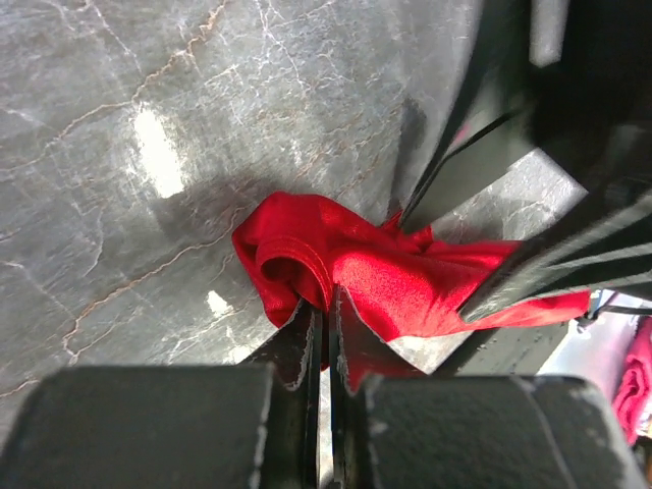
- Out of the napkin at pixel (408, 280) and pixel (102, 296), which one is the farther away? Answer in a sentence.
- Between the napkin at pixel (408, 280) and pixel (102, 296), the one lying at greater depth is the napkin at pixel (408, 280).
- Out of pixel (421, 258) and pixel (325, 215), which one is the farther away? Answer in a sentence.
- Between pixel (421, 258) and pixel (325, 215), the one lying at greater depth is pixel (421, 258).
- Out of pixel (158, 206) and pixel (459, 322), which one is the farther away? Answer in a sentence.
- Between pixel (158, 206) and pixel (459, 322), the one lying at greater depth is pixel (459, 322).
